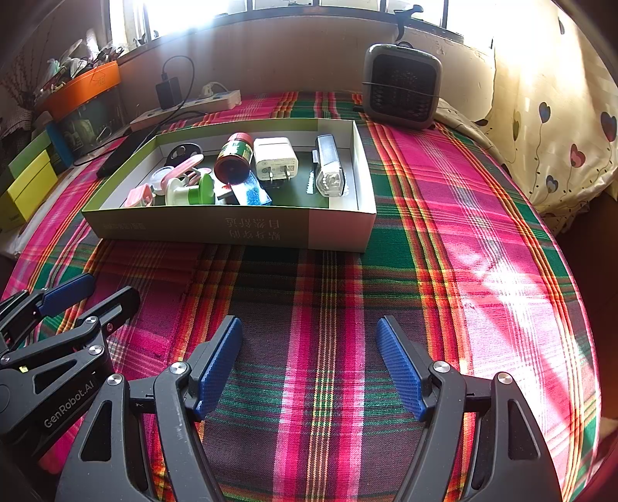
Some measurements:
Question: Say the depth of the spot at pixel (x=148, y=394). A rough figure will do.
Answer: 6 cm

Question: Which is closer: the spot at pixel (x=295, y=269), the spot at pixel (x=222, y=73)?
Answer: the spot at pixel (x=295, y=269)

Question: Depth to the spot at pixel (x=448, y=208), please. A rough figure will do.
Answer: 18 cm

Question: distance from camera to the spot at pixel (x=123, y=280)? A rough figure will do.
Answer: 14 cm

Question: Work out how far the spot at pixel (x=222, y=73) is from the spot at pixel (x=448, y=208). A rough figure will do.
Answer: 54 cm

Question: Which of the spot at pixel (x=152, y=383) and the spot at pixel (x=444, y=114) is the camera farther from?
Answer: the spot at pixel (x=444, y=114)

